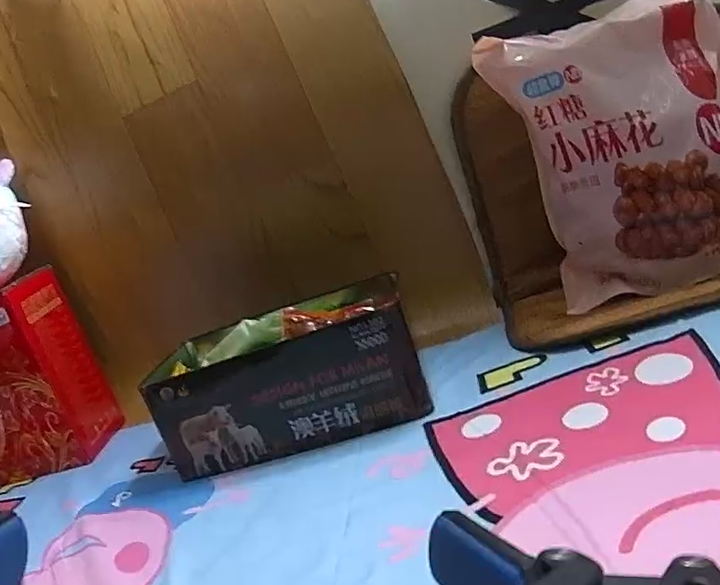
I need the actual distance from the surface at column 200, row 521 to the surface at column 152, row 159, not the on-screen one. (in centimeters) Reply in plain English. I get 35.6 centimetres.
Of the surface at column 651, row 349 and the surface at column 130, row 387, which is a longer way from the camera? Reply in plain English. The surface at column 130, row 387 is the more distant one.
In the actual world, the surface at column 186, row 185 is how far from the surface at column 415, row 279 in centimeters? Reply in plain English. About 23.6 centimetres.
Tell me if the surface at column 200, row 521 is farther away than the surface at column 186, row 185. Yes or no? no
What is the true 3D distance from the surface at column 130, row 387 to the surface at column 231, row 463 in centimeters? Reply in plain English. Close to 26.3 centimetres.
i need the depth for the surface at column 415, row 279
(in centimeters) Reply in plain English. It's roughly 58.9 centimetres from the lens.
